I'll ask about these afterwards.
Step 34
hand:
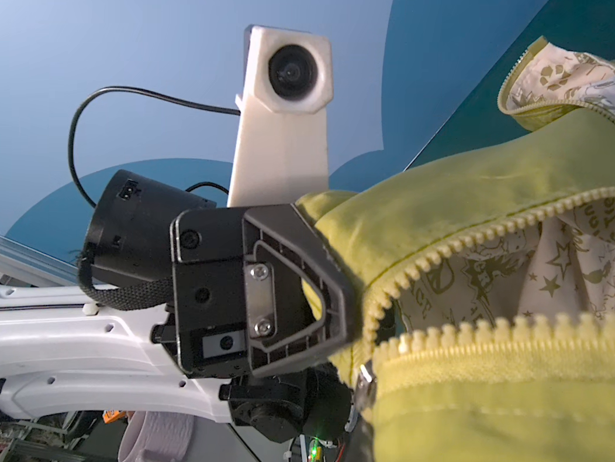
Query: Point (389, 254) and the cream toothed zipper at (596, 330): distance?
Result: About 2.6 inches apart.
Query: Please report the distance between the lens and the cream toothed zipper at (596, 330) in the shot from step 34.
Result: Around 1.9 inches.
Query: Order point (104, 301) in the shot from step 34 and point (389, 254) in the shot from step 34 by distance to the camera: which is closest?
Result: Point (389, 254) in the shot from step 34 is closer.
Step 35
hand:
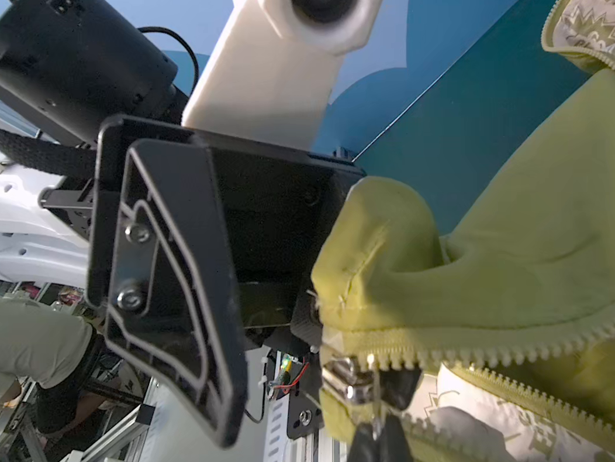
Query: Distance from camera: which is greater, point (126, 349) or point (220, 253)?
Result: Looks like point (126, 349).
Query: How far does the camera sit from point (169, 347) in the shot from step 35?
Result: That's 4.5 inches.
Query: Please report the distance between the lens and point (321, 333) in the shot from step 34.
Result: I'd estimate 5.2 inches.
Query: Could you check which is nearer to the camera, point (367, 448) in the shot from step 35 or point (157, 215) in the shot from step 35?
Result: The closer one is point (367, 448) in the shot from step 35.
